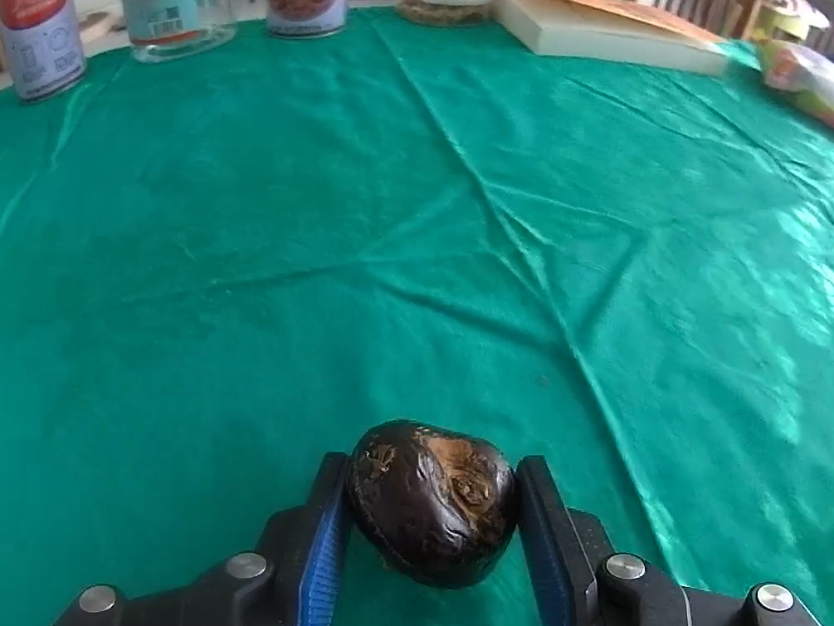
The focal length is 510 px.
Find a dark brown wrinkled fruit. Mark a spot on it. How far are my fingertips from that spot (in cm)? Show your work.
Where the fingertips would meet: pixel (431, 470), depth: about 13.1 cm
Dark brown wrinkled fruit: pixel (431, 493), depth: about 9.7 cm
Ahead = object depth - fingertip depth = 9.7 - 13.1 = -3.4 cm
Right of the fingertips: about 0.0 cm
Down from the fingertips: about -0.4 cm
Distance = sqrt(ahead^2 + right^2 + down^2) = sqrt((-3.4)^2 + 0.0^2 + (-0.4)^2) = 3.4 cm
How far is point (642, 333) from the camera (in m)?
0.178
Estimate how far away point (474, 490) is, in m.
0.101
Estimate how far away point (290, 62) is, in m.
0.294
